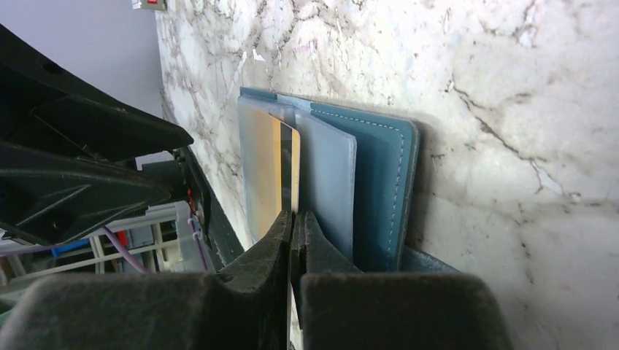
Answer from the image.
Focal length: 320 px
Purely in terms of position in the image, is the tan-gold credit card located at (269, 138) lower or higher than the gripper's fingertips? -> Higher.
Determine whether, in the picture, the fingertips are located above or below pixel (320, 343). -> Above.
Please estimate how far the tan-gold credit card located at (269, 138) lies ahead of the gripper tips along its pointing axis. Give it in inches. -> 1.5 inches.
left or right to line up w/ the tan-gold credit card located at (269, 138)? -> Left.
